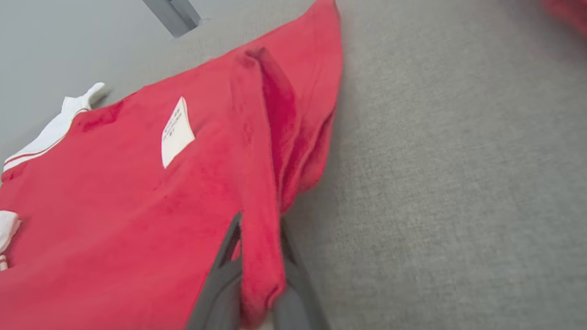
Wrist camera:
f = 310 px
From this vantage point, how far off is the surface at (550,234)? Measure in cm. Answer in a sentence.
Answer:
From the lens, the surface at (550,234) is about 11.7 cm away.
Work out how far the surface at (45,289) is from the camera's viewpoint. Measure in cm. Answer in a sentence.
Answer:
The camera's distance to the surface at (45,289) comes out to 17.6 cm.
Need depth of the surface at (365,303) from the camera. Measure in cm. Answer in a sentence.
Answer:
The surface at (365,303) lies at roughly 12.7 cm from the camera.
